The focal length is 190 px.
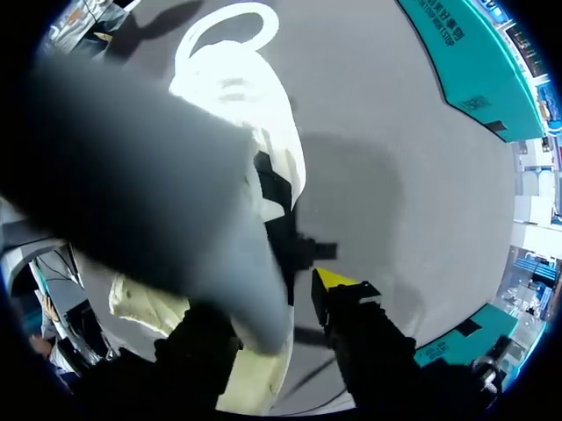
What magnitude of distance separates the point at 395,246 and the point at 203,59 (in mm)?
284

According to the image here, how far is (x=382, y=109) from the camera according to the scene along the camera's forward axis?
6.33 inches

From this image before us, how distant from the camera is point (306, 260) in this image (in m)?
0.17

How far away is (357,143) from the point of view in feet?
0.53

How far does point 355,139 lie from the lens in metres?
0.16

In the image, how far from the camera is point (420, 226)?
0.17m

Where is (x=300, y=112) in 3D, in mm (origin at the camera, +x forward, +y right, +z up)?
(160, 15, 83)

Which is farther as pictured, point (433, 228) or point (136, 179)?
point (433, 228)

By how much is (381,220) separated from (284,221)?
96 mm

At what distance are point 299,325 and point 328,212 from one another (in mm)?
128

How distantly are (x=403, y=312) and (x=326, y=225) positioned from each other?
0.558 ft

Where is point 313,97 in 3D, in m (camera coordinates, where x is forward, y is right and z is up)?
(0.159, 0.027, 0.101)

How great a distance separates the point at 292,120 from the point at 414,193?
14.9cm

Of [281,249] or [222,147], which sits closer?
[222,147]

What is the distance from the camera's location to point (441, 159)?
0.541 feet

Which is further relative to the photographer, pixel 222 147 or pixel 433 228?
pixel 433 228

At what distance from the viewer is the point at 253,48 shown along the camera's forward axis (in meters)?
0.15

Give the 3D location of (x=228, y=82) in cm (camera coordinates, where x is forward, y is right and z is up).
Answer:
(14.1, -5.2, 11.1)

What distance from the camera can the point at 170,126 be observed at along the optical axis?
0.474 ft

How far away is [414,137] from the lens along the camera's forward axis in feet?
0.54

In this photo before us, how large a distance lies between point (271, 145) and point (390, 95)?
150mm
